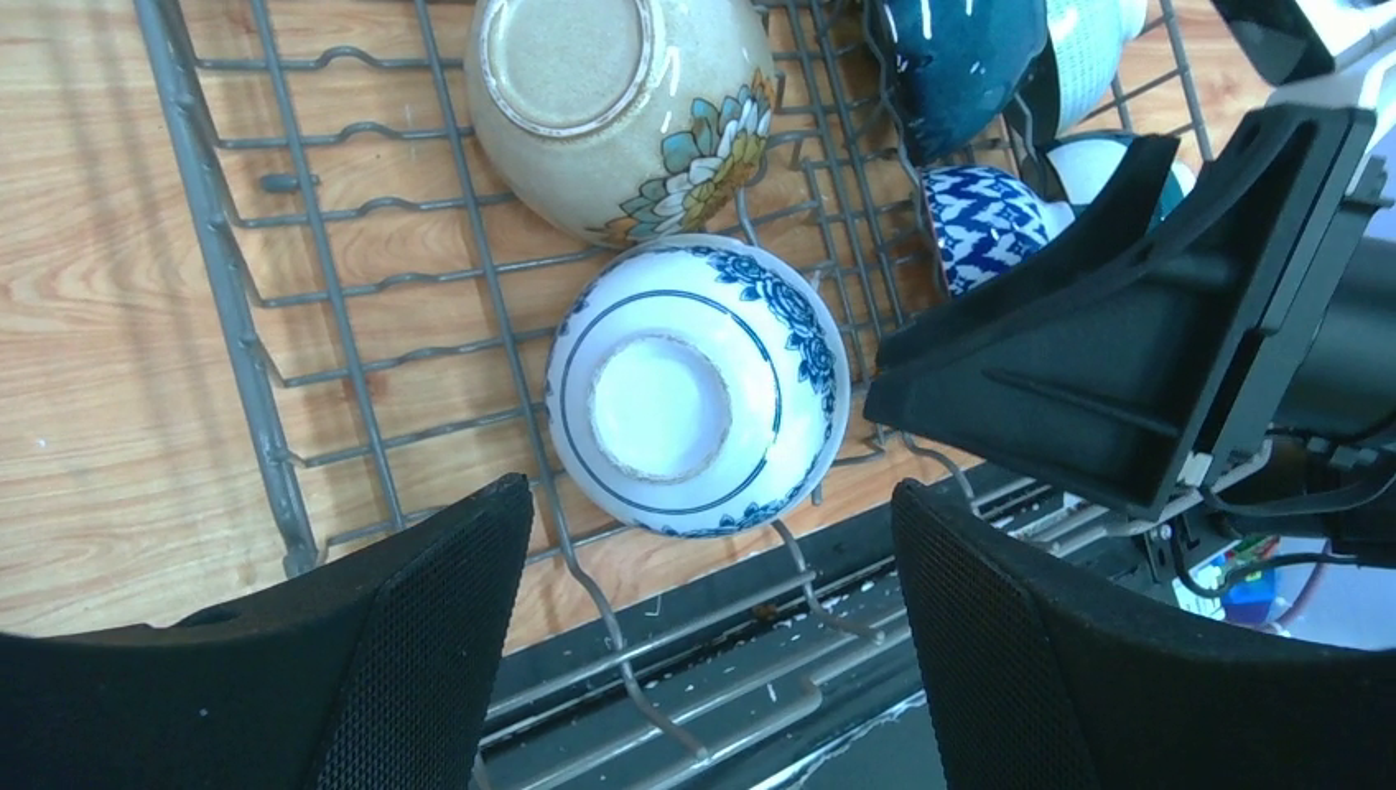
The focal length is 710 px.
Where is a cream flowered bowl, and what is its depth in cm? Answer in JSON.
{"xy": [618, 86], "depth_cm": 21.7}
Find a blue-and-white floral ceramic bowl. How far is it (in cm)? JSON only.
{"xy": [695, 395], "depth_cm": 22.3}
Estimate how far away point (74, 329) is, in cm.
23.0
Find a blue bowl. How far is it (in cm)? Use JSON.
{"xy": [957, 48], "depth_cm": 28.2}
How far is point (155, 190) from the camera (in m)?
0.244
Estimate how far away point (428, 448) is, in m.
0.273
